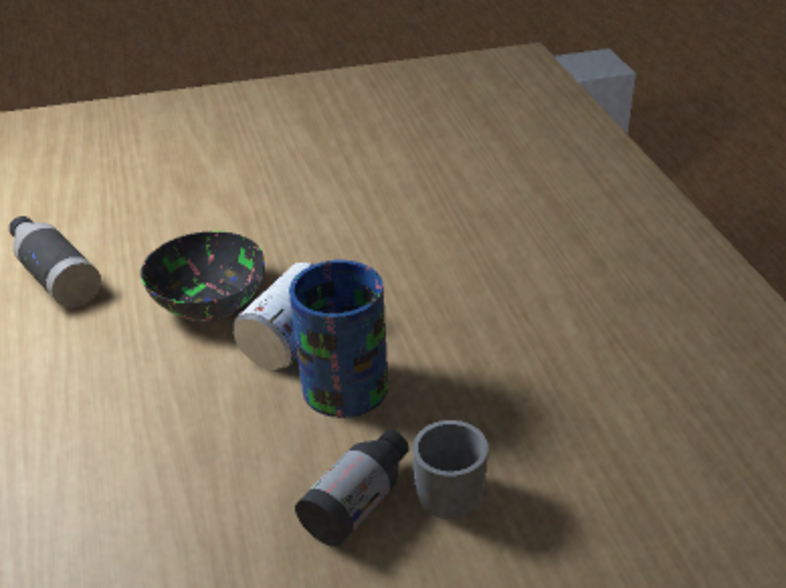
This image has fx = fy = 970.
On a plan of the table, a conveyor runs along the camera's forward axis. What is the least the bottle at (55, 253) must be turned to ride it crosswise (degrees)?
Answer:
52
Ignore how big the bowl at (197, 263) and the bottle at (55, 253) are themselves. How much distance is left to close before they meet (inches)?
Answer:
2.3
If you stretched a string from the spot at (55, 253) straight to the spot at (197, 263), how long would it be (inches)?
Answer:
6.1
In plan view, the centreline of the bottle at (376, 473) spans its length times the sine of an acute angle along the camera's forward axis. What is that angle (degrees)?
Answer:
54
